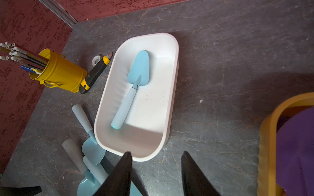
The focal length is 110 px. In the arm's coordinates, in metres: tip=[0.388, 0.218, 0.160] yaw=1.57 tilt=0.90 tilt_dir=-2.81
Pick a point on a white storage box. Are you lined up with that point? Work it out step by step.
White storage box: at (105, 102)
Where the gripper would land if lowered vertically: (183, 149)
Error right in the image ≈ -0.159 m
Error up in the image ≈ 0.092 m
Image right, in the arm's axes = (cos(yaw), sin(yaw)) = (cos(1.57), sin(1.57)) = (0.001, 1.000)
Image up, in the arm's axes = (-sin(yaw), cos(yaw)) = (-1.000, 0.001)
Move = error right × image right + error up × image up = -0.159 × (0.001, 1.000) + 0.092 × (-1.000, 0.001) = (-0.092, -0.159) m
Goal = tip + move = (0.388, 0.218) + (-0.092, -0.159) = (0.296, 0.059) m
Length of the move = √((-0.092)² + (-0.159)²) = 0.184 m
Lined up (within 0.02 m)? 0.184 ≥ 0.02, so no
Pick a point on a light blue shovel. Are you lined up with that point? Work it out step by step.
Light blue shovel: at (138, 69)
Where the gripper would land if lowered vertically: (183, 149)
Error right in the image ≈ -0.097 m
Error up in the image ≈ 0.179 m
Image right, in the arm's axes = (cos(yaw), sin(yaw)) = (cos(1.57), sin(1.57)) = (0.001, 1.000)
Image up, in the arm's axes = (-sin(yaw), cos(yaw)) = (-1.000, 0.001)
Move = error right × image right + error up × image up = -0.097 × (0.001, 1.000) + 0.179 × (-1.000, 0.001) = (-0.179, -0.097) m
Goal = tip + move = (0.388, 0.218) + (-0.179, -0.097) = (0.209, 0.121) m
Length of the move = √((-0.179)² + (-0.097)²) = 0.204 m
Lined up (within 0.02 m)? 0.204 ≥ 0.02, so no
